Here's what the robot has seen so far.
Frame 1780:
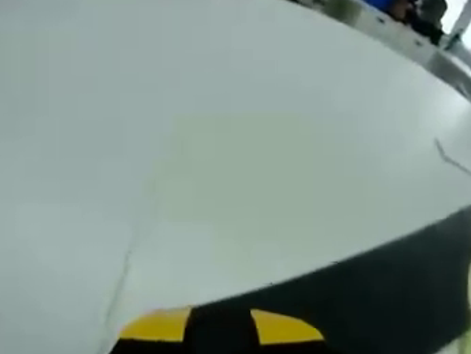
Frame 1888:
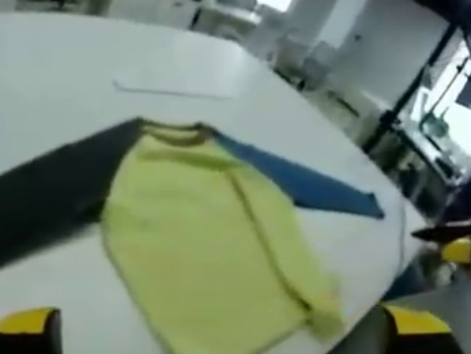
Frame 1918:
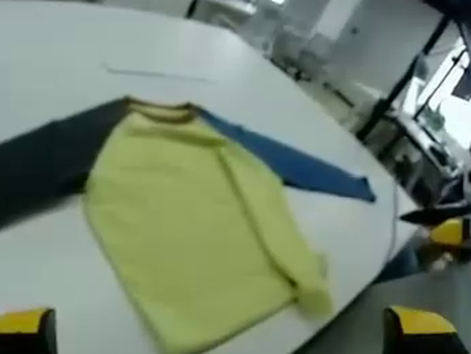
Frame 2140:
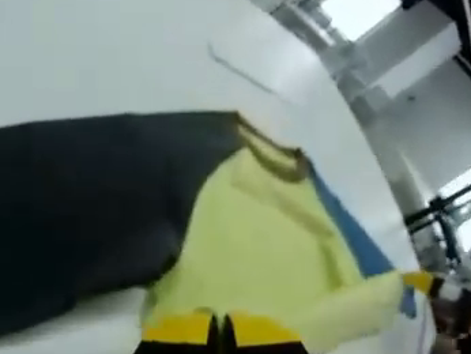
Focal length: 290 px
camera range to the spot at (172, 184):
212 millimeters
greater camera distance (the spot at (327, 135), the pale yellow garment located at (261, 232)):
the spot at (327, 135)
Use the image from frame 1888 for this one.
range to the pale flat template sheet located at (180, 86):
657 millimeters
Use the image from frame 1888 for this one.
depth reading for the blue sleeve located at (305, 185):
557 millimeters
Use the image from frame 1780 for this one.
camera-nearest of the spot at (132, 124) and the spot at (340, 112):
the spot at (132, 124)
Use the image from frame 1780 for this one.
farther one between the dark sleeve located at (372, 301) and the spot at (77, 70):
the spot at (77, 70)
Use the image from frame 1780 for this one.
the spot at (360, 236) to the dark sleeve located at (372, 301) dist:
65 millimeters
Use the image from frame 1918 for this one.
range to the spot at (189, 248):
305 millimeters
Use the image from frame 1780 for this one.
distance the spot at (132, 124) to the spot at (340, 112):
282 millimeters
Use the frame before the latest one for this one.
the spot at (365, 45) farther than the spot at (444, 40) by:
1008 millimeters
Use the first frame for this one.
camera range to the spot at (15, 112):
227 millimeters
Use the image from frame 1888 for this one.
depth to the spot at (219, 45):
1158 millimeters
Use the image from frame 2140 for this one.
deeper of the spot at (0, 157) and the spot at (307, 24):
the spot at (307, 24)
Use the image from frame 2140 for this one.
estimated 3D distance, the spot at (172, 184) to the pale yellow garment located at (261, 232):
97 millimeters
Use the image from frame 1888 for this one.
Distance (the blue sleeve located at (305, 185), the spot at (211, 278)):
314 millimeters
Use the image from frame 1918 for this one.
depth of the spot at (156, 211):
319 millimeters
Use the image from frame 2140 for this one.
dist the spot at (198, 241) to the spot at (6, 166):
138 millimeters
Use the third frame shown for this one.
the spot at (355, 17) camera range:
4284 millimeters
